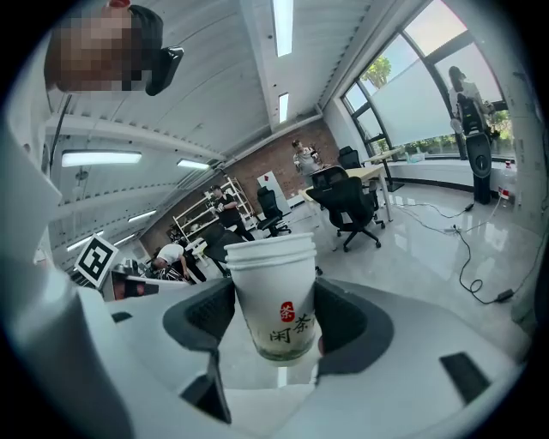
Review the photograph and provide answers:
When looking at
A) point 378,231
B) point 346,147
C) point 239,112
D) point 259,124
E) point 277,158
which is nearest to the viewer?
point 378,231

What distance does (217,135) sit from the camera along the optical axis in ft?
8.975

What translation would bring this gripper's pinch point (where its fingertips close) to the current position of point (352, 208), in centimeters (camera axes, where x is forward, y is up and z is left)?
(103.9, 14.1, -77.6)

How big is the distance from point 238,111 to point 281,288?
3254mm

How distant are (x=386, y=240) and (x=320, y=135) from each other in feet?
13.568

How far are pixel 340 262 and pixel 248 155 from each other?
168.37 inches

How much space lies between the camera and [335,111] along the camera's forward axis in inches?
115.74

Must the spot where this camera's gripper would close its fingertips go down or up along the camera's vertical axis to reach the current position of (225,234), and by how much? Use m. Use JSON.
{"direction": "down", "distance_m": 0.134}

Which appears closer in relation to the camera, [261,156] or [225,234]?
[225,234]

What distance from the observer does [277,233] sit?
9.379 ft

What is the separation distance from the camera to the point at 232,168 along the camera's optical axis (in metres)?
4.335

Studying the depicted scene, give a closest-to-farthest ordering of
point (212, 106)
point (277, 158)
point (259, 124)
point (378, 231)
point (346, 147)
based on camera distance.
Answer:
point (378, 231) < point (212, 106) < point (346, 147) < point (259, 124) < point (277, 158)

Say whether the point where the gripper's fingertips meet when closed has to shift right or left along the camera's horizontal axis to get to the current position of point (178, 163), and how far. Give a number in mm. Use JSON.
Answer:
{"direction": "left", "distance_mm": 1963}

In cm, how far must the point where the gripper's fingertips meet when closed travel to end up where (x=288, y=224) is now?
325.5

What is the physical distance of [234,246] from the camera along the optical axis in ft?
0.257

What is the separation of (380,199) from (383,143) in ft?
5.711

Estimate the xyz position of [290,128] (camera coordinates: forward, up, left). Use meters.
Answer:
(3.679, 2.900, -0.527)

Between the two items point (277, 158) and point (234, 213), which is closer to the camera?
point (234, 213)

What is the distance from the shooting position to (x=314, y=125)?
12.576 ft

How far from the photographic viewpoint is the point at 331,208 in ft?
4.209

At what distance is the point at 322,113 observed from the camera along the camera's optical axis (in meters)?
3.491

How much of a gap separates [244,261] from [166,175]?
4367 millimetres

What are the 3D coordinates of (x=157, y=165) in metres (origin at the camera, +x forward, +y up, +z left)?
(2.302, 1.241, 2.740)

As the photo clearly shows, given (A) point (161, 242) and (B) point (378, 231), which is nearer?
(B) point (378, 231)

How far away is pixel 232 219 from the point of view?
261.4 centimetres

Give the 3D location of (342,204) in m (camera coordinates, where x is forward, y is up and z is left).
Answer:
(1.140, 0.126, -0.651)

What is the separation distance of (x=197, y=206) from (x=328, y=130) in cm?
545.7
